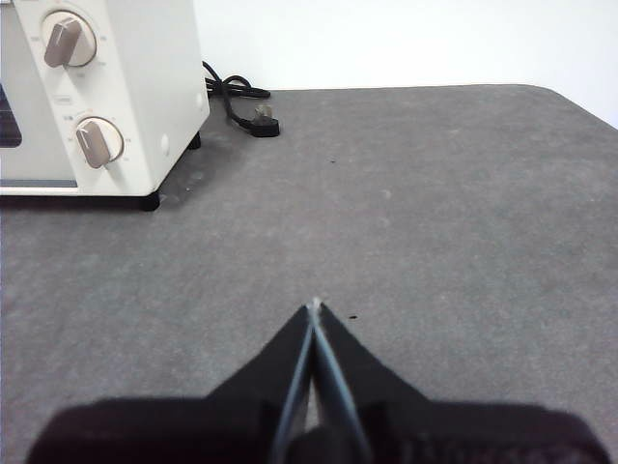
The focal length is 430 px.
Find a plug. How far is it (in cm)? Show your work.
Pixel: (265, 126)
Edge pixels: (252, 120), (277, 120)
Size in the image = 277 - 252 = 25 px
Physical size ~ 3.3 cm
Distance from the camera = focal length * physical size / size in the image = 430 * 3.3 / 25 = 56.8 cm
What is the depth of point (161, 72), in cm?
38.1
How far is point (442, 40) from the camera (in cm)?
69.1
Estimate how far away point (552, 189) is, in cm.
43.1
